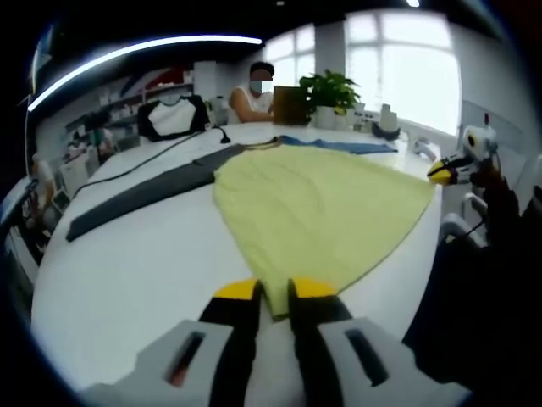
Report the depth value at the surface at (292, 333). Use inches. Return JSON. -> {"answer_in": 3}
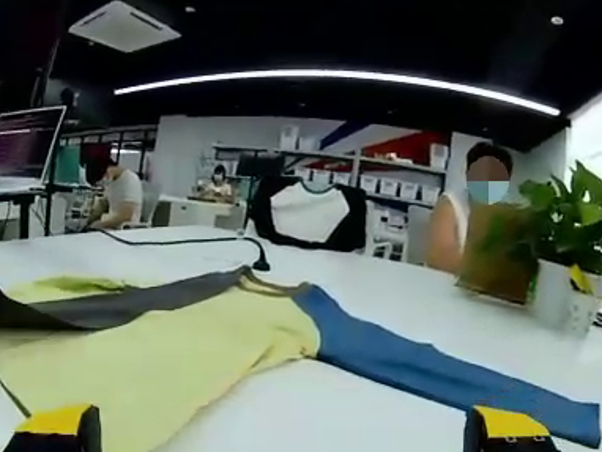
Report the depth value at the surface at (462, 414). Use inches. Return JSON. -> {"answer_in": 9}
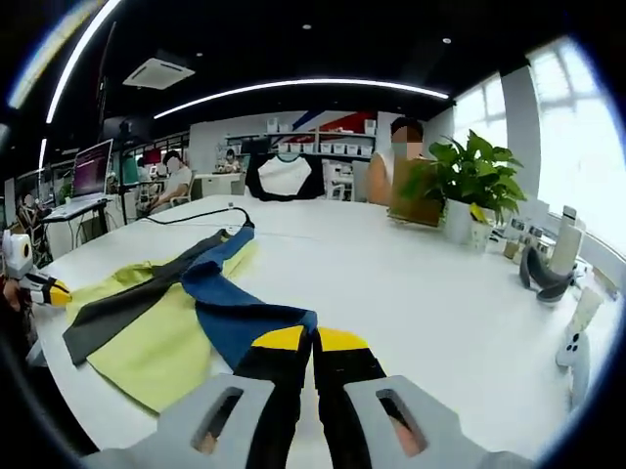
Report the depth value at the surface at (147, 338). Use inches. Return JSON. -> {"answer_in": 6}
